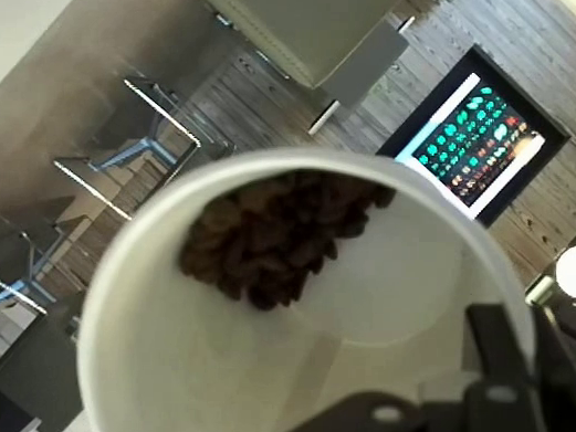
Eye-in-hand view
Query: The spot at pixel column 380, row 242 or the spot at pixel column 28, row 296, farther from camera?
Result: The spot at pixel column 28, row 296.
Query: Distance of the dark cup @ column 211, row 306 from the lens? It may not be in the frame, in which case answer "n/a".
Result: n/a
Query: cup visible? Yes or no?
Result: Yes.
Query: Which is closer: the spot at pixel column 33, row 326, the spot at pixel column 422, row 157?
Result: The spot at pixel column 33, row 326.
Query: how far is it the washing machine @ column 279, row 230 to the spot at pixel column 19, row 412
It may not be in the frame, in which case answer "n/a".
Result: n/a
